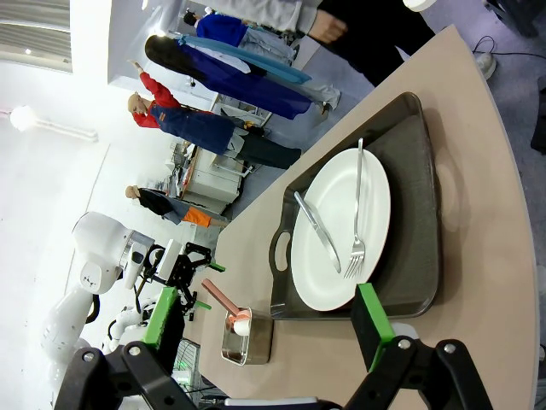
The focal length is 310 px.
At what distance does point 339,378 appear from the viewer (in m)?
0.389

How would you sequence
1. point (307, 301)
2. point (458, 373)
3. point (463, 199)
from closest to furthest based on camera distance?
point (458, 373) < point (463, 199) < point (307, 301)

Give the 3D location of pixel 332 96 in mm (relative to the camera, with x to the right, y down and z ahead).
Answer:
(467, -908, 2335)

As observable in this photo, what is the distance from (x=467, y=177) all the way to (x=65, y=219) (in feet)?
17.841

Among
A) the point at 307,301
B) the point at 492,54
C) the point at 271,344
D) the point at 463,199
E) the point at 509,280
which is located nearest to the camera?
the point at 509,280

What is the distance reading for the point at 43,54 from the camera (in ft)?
11.143

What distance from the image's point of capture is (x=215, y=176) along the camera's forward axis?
4.238m

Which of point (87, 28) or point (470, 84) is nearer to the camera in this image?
point (470, 84)

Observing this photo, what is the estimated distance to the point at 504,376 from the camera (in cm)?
18.7

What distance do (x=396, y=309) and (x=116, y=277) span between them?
55.6 centimetres

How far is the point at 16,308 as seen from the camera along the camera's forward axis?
11.523ft

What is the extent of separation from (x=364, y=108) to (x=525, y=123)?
0.894 m

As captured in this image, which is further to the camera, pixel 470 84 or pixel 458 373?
pixel 470 84

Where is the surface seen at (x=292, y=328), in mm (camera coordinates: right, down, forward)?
(35, 220, 552)

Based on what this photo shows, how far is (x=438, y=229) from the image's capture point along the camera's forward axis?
301mm

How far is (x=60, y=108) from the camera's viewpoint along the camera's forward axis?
4.244 metres

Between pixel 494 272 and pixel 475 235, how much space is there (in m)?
0.047

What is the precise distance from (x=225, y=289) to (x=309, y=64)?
288.4 cm

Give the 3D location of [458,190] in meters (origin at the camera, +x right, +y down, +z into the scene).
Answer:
(0.205, -0.022, 0.301)

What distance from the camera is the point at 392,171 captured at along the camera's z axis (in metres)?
0.405

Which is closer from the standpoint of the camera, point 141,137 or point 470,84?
point 470,84

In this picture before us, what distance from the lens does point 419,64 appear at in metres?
0.403

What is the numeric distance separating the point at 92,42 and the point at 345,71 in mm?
2876
